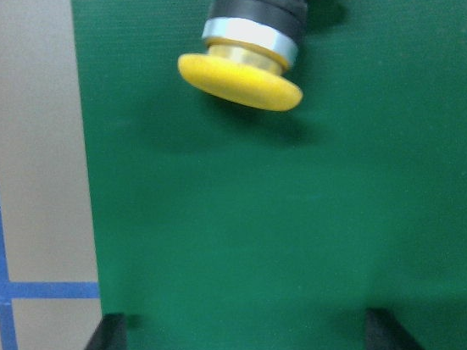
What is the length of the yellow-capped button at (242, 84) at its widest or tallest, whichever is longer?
4.0 cm
